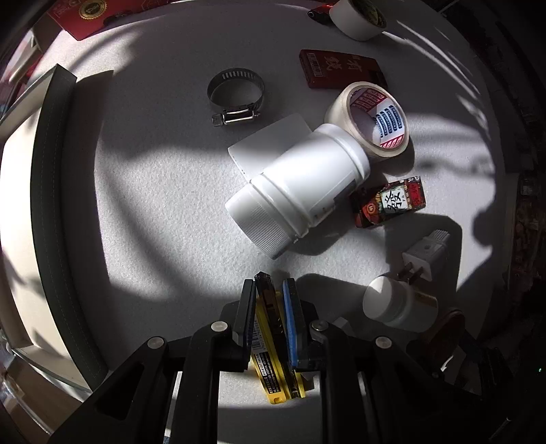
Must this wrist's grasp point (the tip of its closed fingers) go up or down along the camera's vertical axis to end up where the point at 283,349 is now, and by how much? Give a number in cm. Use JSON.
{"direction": "down", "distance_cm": 3.5}

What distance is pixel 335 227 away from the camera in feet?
0.382

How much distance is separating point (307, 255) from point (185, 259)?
6.8 centimetres

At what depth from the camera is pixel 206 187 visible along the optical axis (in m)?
0.105

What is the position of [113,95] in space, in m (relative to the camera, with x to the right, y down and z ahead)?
(-0.103, -0.091, 0.088)

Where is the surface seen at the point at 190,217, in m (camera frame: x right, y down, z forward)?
(-0.041, -0.008, 0.105)

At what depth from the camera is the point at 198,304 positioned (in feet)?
0.365

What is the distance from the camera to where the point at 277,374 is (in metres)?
0.109

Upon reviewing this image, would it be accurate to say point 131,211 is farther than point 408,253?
No

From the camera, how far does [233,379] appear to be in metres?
0.121

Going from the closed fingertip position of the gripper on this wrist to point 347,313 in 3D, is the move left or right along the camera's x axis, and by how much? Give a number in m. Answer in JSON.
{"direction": "right", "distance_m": 0.053}

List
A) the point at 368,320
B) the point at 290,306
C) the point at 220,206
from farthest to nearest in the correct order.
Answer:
the point at 368,320, the point at 220,206, the point at 290,306

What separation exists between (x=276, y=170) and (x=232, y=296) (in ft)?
0.236

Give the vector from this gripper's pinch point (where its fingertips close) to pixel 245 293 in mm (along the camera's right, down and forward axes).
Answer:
(-10, -6, -35)

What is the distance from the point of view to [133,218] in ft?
0.331

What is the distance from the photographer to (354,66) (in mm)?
96

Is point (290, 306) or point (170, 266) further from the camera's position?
point (170, 266)

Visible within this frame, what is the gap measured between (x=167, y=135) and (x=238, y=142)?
42 mm

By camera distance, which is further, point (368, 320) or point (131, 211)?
point (368, 320)

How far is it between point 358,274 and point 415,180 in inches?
3.13

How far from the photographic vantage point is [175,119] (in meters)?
0.098

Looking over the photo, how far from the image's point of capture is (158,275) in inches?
4.19

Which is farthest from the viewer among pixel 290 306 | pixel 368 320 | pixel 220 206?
pixel 368 320

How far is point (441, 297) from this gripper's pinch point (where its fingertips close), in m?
0.165

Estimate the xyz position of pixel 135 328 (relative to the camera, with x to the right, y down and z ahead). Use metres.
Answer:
(-0.087, 0.063, 0.108)

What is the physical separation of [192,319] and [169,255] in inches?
1.59
